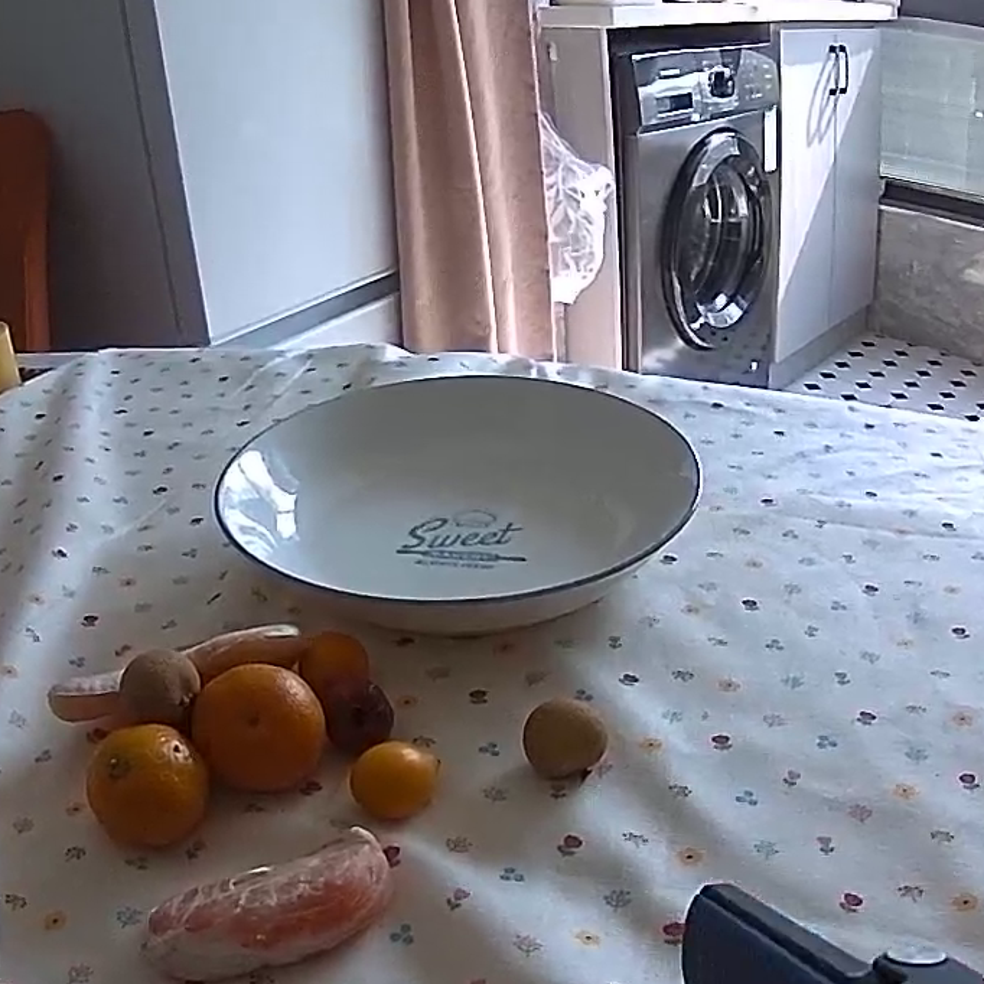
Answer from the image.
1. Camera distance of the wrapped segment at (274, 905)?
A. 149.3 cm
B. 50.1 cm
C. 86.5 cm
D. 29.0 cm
D
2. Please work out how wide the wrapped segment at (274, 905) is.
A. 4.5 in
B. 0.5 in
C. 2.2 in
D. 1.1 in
D
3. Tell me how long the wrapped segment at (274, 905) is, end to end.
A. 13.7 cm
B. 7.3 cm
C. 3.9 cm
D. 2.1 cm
B
